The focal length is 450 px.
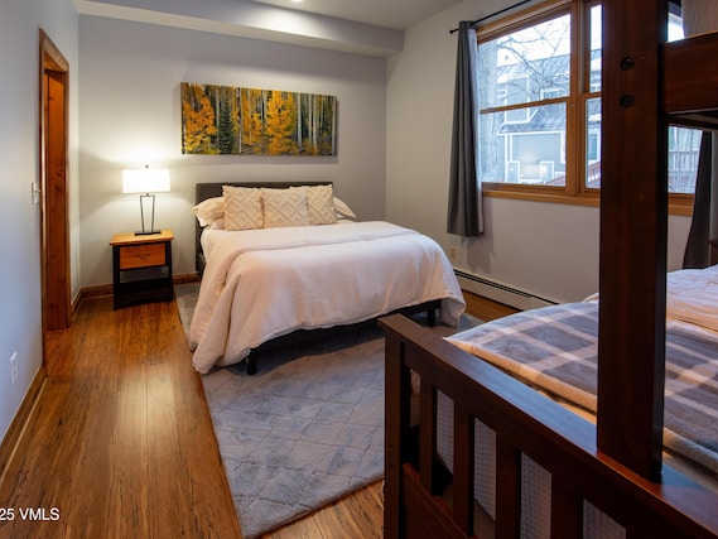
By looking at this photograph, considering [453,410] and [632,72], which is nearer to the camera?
[632,72]

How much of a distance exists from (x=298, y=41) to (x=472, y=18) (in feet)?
5.79

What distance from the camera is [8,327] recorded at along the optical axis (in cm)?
197

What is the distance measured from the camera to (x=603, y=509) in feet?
1.87

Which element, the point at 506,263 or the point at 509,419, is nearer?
the point at 509,419

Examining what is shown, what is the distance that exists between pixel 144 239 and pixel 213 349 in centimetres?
181

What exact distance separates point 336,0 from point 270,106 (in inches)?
47.0

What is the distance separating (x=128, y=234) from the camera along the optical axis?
4.26m

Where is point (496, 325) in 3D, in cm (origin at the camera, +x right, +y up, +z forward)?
(40, -16, 128)

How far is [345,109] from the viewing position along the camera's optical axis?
5144 millimetres

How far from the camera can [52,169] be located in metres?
3.30

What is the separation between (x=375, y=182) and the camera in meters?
5.47

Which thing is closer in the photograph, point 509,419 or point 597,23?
point 509,419

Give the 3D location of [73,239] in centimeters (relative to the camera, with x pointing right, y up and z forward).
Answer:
(-240, 26, 384)

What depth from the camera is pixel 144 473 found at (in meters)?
1.77

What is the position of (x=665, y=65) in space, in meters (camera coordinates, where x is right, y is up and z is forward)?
(0.32, 0.22, 0.46)

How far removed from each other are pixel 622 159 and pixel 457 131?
3.84 meters

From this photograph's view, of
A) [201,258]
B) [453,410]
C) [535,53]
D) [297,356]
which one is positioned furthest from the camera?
[201,258]

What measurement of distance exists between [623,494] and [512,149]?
3.70 m

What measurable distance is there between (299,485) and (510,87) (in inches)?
138

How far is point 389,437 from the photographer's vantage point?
1.16 m

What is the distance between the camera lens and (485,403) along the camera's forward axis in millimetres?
784

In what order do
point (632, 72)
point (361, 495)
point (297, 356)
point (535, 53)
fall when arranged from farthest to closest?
point (535, 53), point (297, 356), point (361, 495), point (632, 72)
